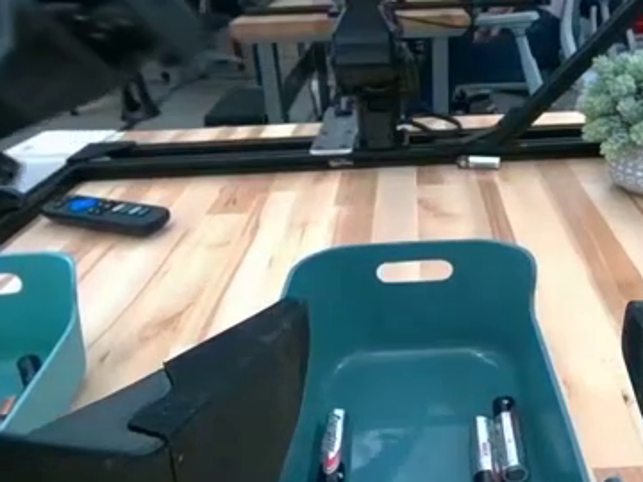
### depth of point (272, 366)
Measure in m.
Its depth is about 0.086m.

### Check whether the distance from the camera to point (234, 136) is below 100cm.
Yes

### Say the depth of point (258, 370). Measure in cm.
About 8.1cm from the camera.

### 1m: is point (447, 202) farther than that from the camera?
No

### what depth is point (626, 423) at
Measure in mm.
Around 306mm.

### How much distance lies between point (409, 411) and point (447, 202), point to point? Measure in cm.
Just about 29.4cm.

